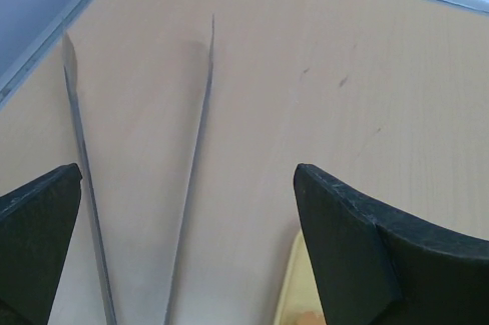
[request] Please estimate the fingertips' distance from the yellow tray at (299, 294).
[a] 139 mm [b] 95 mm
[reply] a
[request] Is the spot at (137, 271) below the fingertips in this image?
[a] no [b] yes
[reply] b
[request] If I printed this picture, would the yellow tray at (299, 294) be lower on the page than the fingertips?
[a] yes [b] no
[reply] a
